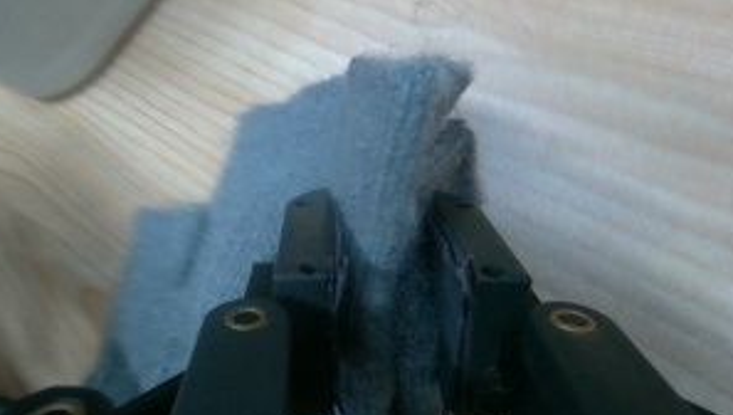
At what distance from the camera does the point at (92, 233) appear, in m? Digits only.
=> 0.171
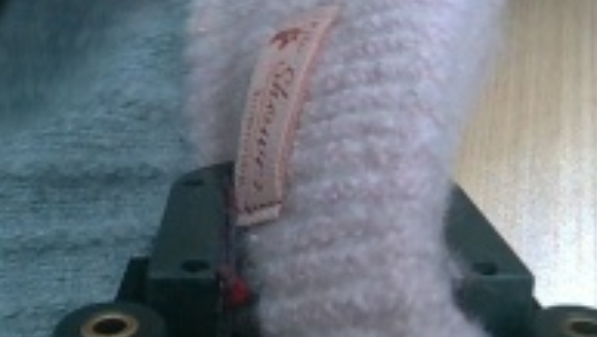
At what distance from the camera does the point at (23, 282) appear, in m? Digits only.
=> 0.115
